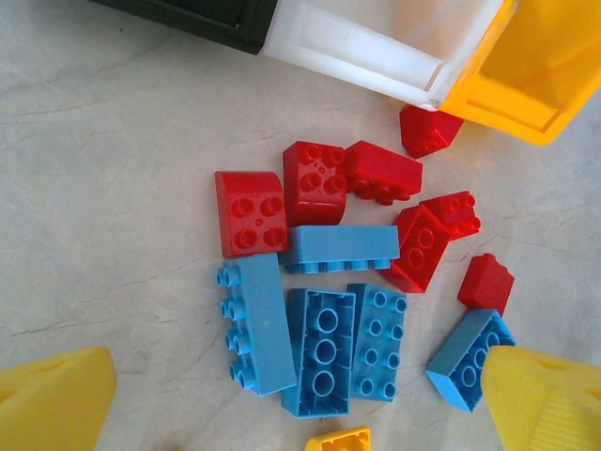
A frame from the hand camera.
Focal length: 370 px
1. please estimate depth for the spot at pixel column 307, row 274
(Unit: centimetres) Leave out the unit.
22.0
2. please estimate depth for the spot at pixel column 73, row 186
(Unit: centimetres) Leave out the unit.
17.2
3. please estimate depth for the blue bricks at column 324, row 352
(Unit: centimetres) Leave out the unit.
19.7
